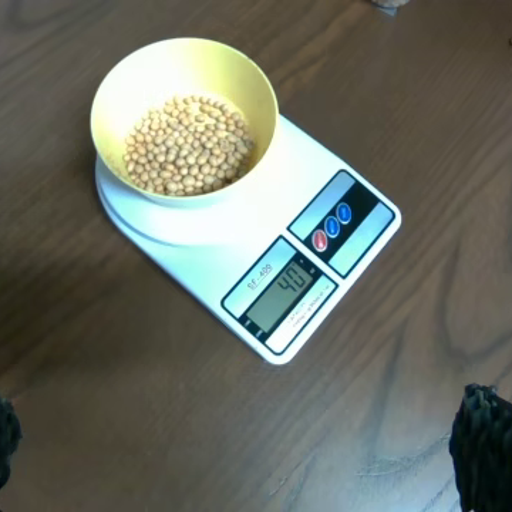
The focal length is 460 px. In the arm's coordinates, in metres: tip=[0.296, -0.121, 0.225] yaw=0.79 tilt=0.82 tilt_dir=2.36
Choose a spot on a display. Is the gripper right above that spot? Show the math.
Display: pixel (283, 292)
Going straight down, the gripper lands at: (235, 427)
Gap right in the picture ~ 0.033 m
Gap up in the picture ~ 0.089 m
Picture right, in the arm's axes = (cos(yaw), sin(yaw)) = (cos(0.79), sin(0.79)) = (0.704, 0.710)
Picture up, in the arm's axes = (-sin(yaw), cos(yaw)) = (-0.710, 0.704)
Move = gap right * picture right + gap up * picture up = 0.033 * (0.704, 0.710) + 0.089 * (-0.710, 0.704) = (-0.040, 0.086) m
Goal = tip + move = (0.296, -0.121) + (-0.040, 0.086) = (0.256, -0.035) m
Distance to move = sqrt((-0.040)**2 + 0.086**2) = 0.095 m
Lined up (within 0.02 m)? 0.095 >= 0.02, so no
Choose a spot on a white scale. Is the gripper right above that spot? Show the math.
White scale: pixel (268, 253)
Going straight down, the gripper lands at: (235, 427)
Gap right in the picture ~ 0.022 m
Gap up in the picture ~ 0.116 m
Picture right, in the arm's axes = (cos(yaw), sin(yaw)) = (cos(0.79), sin(0.79)) = (0.704, 0.710)
Picture up, in the arm's axes = (-sin(yaw), cos(yaw)) = (-0.710, 0.704)
Move = gap right * picture right + gap up * picture up = 0.022 * (0.704, 0.710) + 0.116 * (-0.710, 0.704) = (-0.067, 0.097) m
Goal = tip + move = (0.296, -0.121) + (-0.067, 0.097) = (0.229, -0.024) m
Distance to move = sqrt((-0.067)**2 + 0.097**2) = 0.118 m
Lined up (within 0.02 m)? 0.118 >= 0.02, so no
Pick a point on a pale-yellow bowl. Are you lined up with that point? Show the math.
Pale-yellow bowl: pixel (179, 66)
Going straight down, the gripper lands at: (235, 427)
Gap right in the picture ~ -0.041 m
Gap up in the picture ~ 0.238 m
Picture right, in the arm's axes = (cos(yaw), sin(yaw)) = (cos(0.79), sin(0.79)) = (0.704, 0.710)
Picture up, in the arm's axes = (-sin(yaw), cos(yaw)) = (-0.710, 0.704)
Move = gap right * picture right + gap up * picture up = -0.041 * (0.704, 0.710) + 0.238 * (-0.710, 0.704) = (-0.198, 0.138) m
Goal = tip + move = (0.296, -0.121) + (-0.198, 0.138) = (0.098, 0.017) m
Distance to move = sqrt((-0.198)**2 + 0.138**2) = 0.241 m
Lined up (within 0.02 m)? 0.241 >= 0.02, so no
